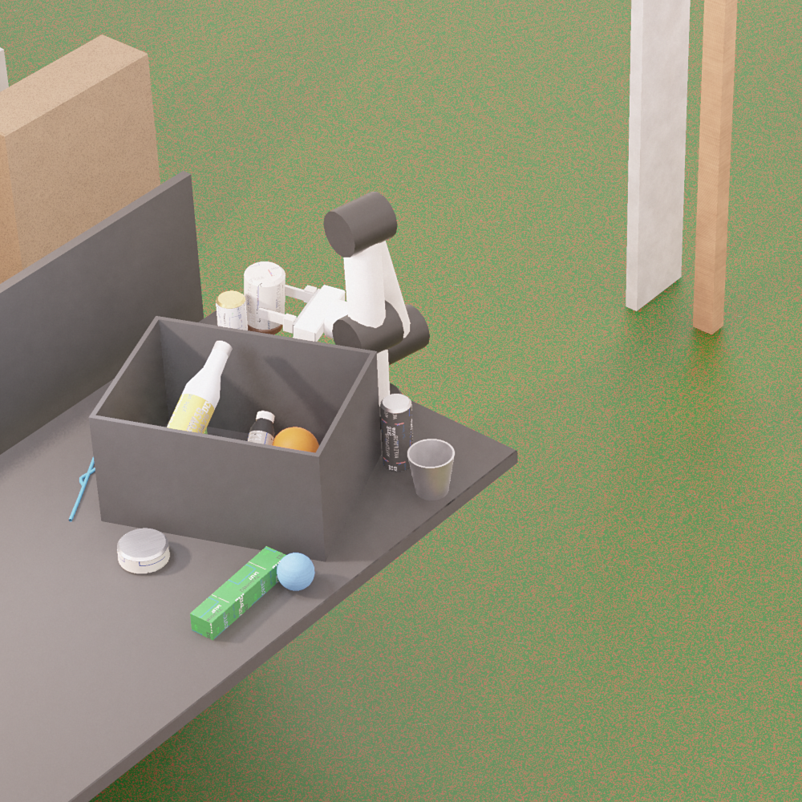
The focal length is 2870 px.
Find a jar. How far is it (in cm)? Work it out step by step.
Location: (264, 295)
Edges: (245, 297), (284, 297)
Apparent size = 284 - 245 = 39 px
True size ≈ 6.9 cm
Distance = focal length * true size / apparent size = 2870 * 6.9 / 39 = 507.8 cm
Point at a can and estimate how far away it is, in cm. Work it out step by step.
Location: (143, 551)
Edges: (117, 551), (168, 551)
Apparent size = 168 - 117 = 51 px
True size ≈ 8.4 cm
Distance = focal length * true size / apparent size = 2870 * 8.4 / 51 = 472.7 cm
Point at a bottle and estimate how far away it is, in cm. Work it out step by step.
Location: (201, 393)
Edges: (189, 381), (219, 395)
Apparent size = sqrt((219 - 189)^2 + (395 - 381)^2) = 33 px
True size ≈ 5.5 cm
Distance = focal length * true size / apparent size = 2870 * 5.5 / 33 = 478.3 cm
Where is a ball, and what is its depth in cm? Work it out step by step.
Location: (295, 572)
Edges: (292, 553), (298, 589)
Apparent size = sqrt((298 - 292)^2 + (589 - 553)^2) = 36 px
True size ≈ 6.0 cm
Distance = focal length * true size / apparent size = 2870 * 6.0 / 36 = 478.3 cm
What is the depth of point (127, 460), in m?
4.735
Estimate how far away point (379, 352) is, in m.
4.946
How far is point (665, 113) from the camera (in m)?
6.203
